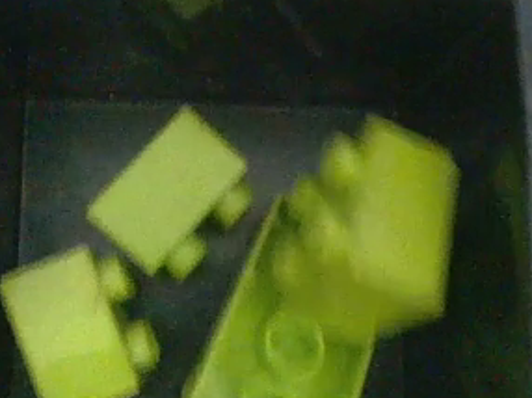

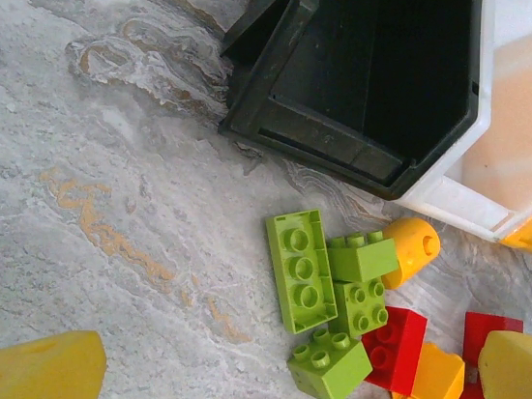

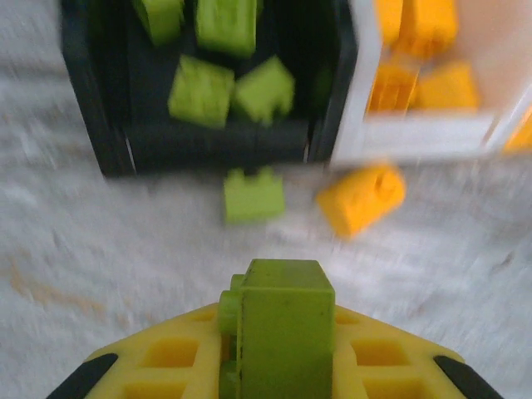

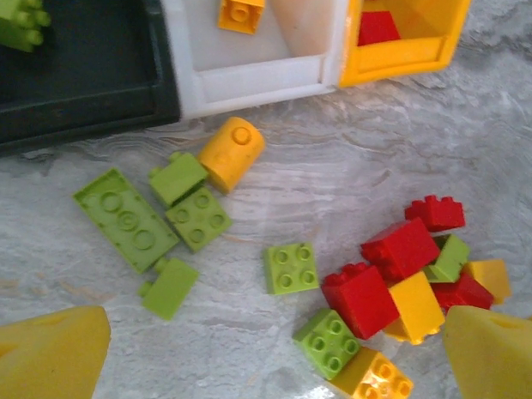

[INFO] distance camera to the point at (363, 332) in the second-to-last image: 7 centimeters.
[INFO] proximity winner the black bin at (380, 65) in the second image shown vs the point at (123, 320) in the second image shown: The point at (123, 320) in the second image shown.
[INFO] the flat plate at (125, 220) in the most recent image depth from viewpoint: 21 centimeters.
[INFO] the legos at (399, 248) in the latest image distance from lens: 24 centimeters.
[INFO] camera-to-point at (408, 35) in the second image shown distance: 26 centimeters.
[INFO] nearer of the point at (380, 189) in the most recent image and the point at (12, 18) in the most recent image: The point at (12, 18) in the most recent image.
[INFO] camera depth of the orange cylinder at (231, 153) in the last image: 22 centimeters.
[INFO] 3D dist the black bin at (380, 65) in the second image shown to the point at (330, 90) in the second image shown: 5 centimeters.
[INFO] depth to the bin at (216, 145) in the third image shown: 17 centimeters.
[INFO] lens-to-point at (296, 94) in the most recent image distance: 25 centimeters.
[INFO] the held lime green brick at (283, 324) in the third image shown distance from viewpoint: 6 centimeters.
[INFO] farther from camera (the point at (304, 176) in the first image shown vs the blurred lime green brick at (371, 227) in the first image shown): The point at (304, 176) in the first image shown.
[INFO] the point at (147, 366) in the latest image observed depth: 21 centimeters.
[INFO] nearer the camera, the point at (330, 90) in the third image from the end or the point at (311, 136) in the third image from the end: The point at (311, 136) in the third image from the end.
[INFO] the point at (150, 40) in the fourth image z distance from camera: 19 centimeters.
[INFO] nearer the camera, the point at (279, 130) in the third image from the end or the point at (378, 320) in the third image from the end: The point at (279, 130) in the third image from the end.
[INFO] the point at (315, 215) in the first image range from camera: 14 centimeters.
